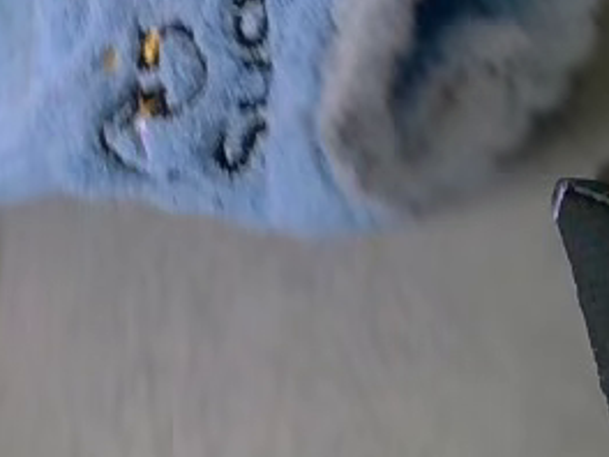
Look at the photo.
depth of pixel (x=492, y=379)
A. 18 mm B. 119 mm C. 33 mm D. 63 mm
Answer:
B
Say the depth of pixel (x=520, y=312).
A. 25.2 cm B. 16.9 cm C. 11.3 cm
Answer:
C
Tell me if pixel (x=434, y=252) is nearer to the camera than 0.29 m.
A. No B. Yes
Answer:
B
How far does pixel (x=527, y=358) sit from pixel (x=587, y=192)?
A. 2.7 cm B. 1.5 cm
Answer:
A
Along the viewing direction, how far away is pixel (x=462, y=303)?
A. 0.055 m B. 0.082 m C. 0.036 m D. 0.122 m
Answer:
D
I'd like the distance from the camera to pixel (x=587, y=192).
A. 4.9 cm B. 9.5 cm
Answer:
B
